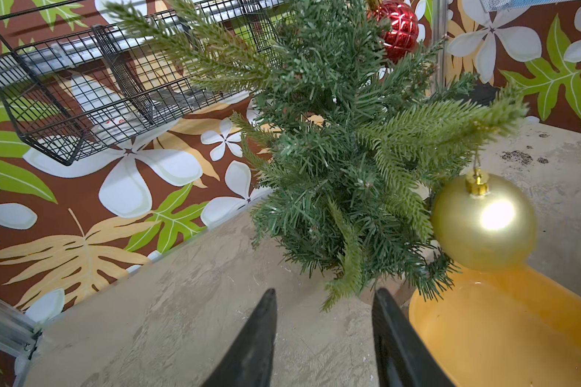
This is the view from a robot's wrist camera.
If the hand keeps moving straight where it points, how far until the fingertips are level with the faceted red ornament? 0.174 m.
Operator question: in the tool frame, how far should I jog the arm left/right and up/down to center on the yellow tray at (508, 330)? Move 0.228 m right and 0.226 m down.
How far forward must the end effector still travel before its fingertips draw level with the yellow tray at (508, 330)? Something like 0.125 m.
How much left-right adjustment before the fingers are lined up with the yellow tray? Around 0.228 m right.
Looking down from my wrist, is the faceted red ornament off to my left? No.
